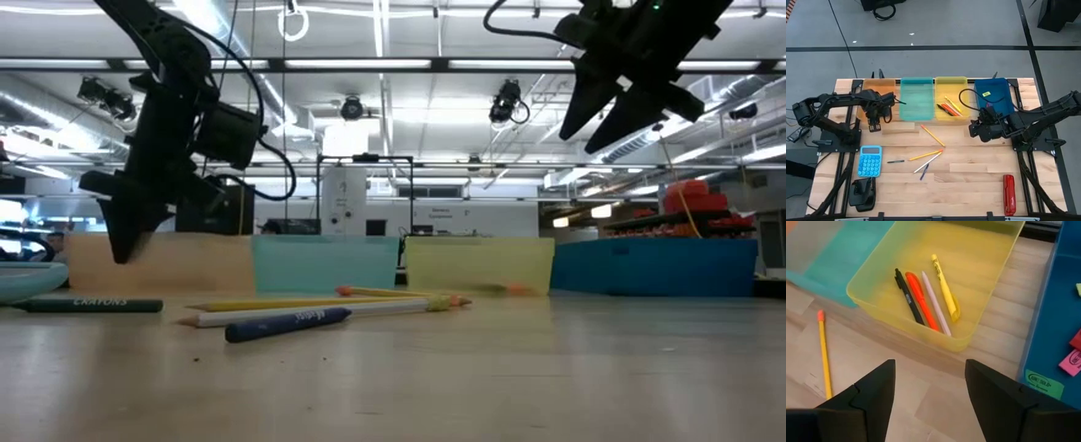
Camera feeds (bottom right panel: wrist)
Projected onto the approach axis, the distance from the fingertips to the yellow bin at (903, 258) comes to 30 centimeters.
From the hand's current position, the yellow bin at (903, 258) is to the left.
